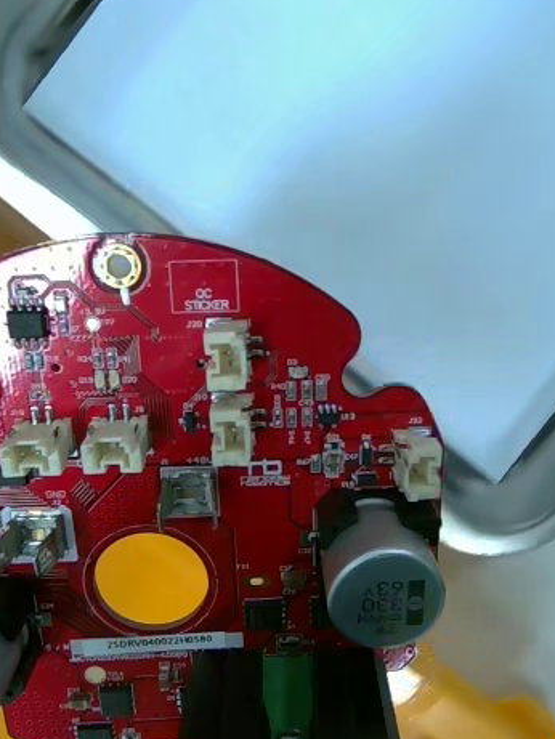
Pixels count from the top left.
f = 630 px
Q: Depth reading at the surface at (542, 504), in millimetres?
A: around 227 millimeters
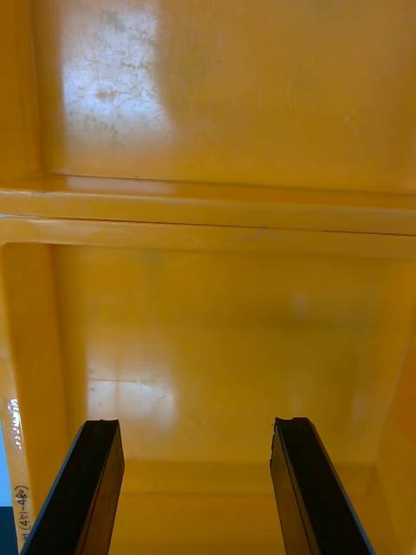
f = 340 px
Q: Depth reading at the surface at (83, 328), in millimetres?
A: around 283 millimeters
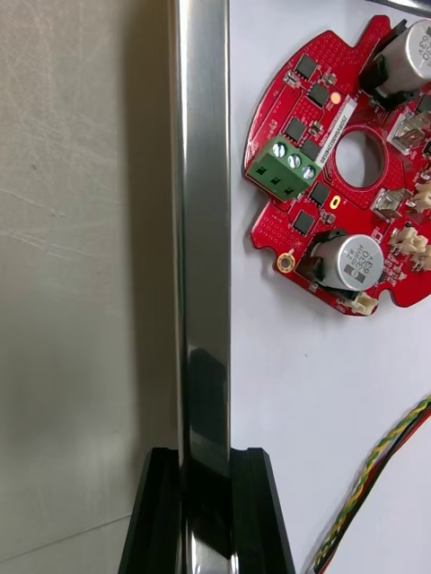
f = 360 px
Q: Depth reading at the surface at (371, 557), in millimetres?
A: around 173 millimeters
